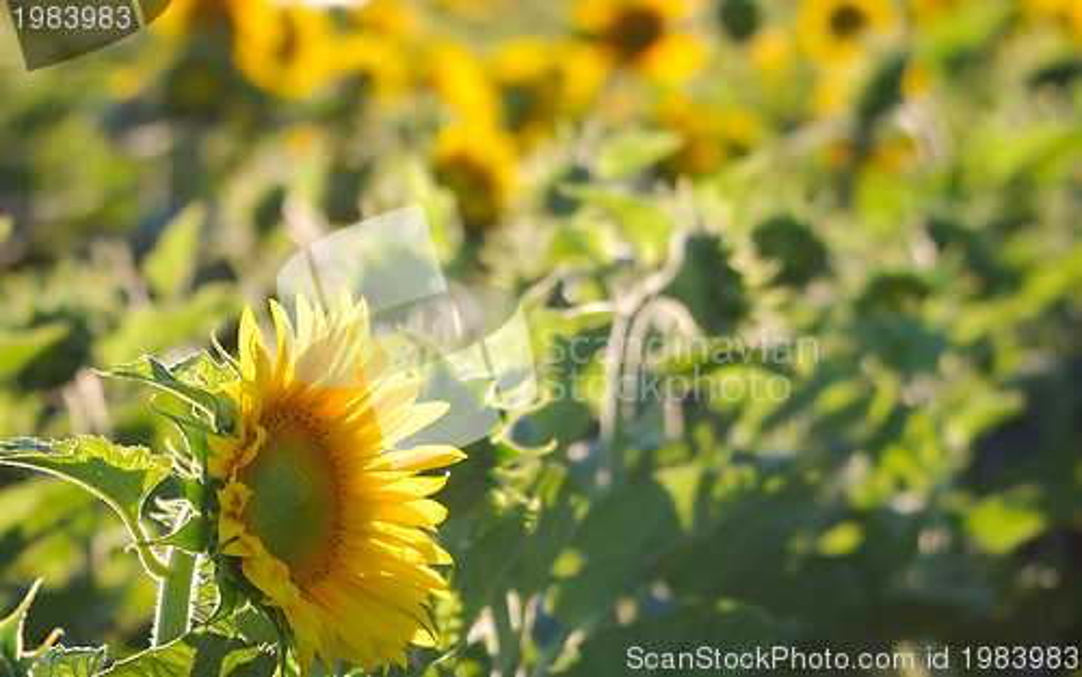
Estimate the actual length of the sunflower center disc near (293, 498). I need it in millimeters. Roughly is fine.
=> 74 millimetres.
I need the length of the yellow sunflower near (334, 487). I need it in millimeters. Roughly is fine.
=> 172 millimetres.
